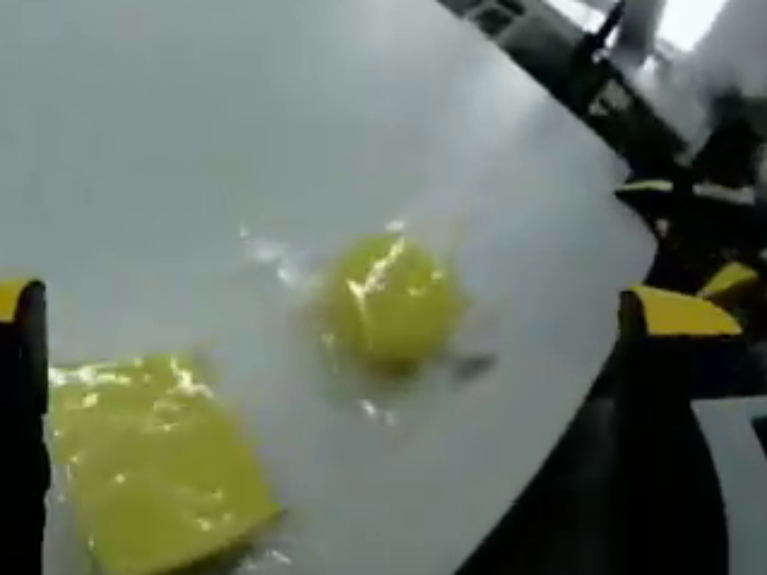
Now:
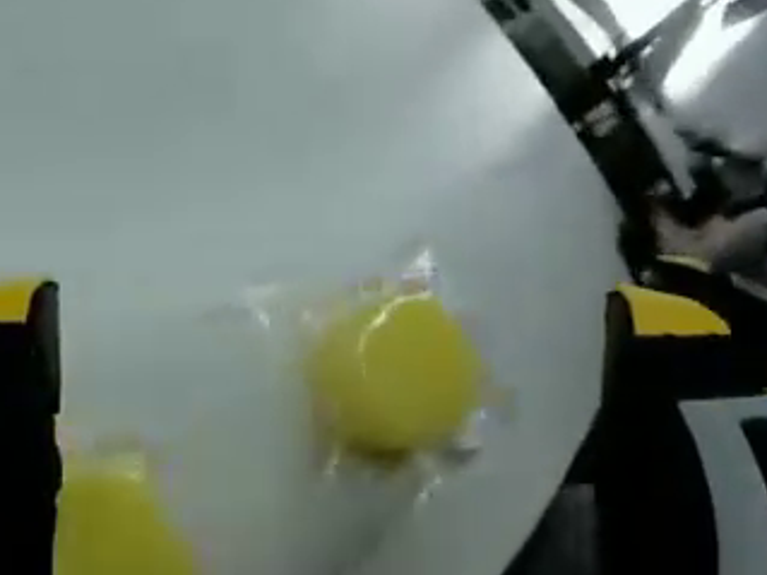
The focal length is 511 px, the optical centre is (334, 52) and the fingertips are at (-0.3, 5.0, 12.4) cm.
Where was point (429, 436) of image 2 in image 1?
[429, 345]
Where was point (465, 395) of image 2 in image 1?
[456, 307]
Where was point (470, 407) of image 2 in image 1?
[463, 315]
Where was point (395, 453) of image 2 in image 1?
[409, 368]
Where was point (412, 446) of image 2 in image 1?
[416, 358]
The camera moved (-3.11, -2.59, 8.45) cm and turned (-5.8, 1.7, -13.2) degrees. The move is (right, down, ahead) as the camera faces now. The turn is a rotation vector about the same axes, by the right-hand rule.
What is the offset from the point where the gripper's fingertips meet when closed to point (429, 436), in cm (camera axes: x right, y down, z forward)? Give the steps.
In image 1: (429, 345)
Lens distortion: too large to triangulate
Depth by eye ≈ 16.7 cm
Right of the camera ≈ 4.0 cm
Down from the camera ≈ 16.1 cm
From the fingertips = (right, down, depth) - fingertips = (4.0, 16.1, 16.7) - (-0.3, 5.0, 12.4) = (4.3, 11.1, 4.3) cm
Is that point where the fingertips would close? no
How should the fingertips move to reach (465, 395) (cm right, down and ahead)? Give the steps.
In image 1: (456, 307)
Lens distortion: too large to triangulate
Depth by eye ≈ 19.2 cm
Right of the camera ≈ 6.0 cm
Down from the camera ≈ 15.9 cm
From the fingertips = (right, down, depth) - fingertips = (6.0, 15.9, 19.2) - (-0.3, 5.0, 12.4) = (6.3, 10.9, 6.8) cm
Is that point where the fingertips would close? no
